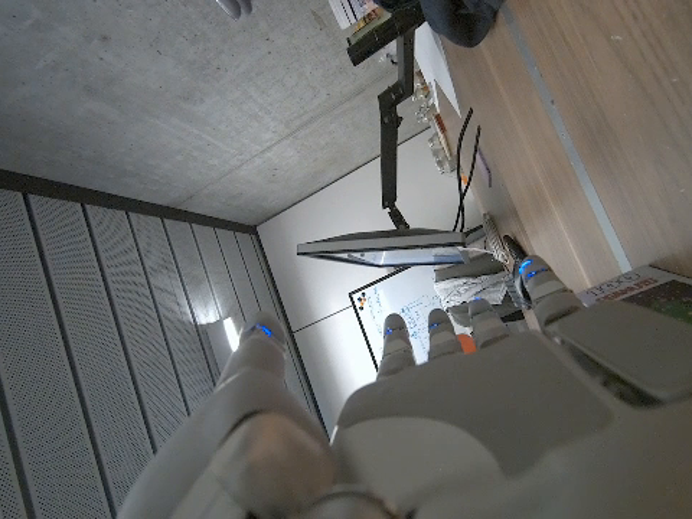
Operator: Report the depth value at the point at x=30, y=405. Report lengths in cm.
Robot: 121.7 cm
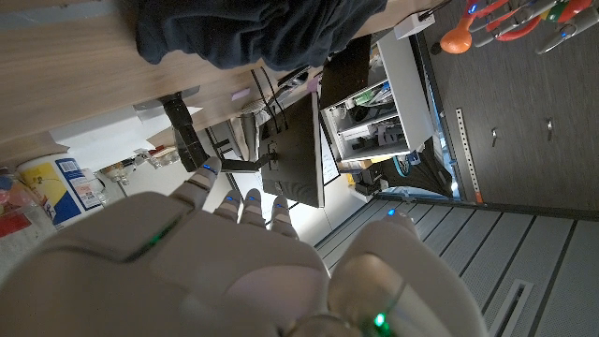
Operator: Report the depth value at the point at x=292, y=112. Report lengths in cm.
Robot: 82.1 cm
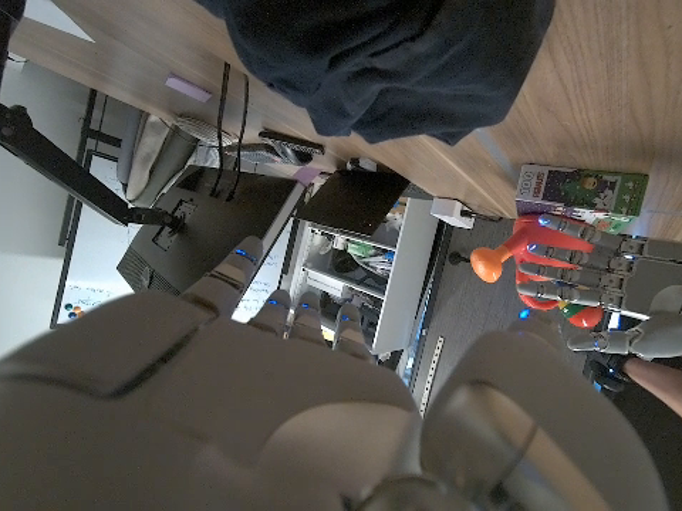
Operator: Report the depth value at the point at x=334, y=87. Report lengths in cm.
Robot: 18.7 cm
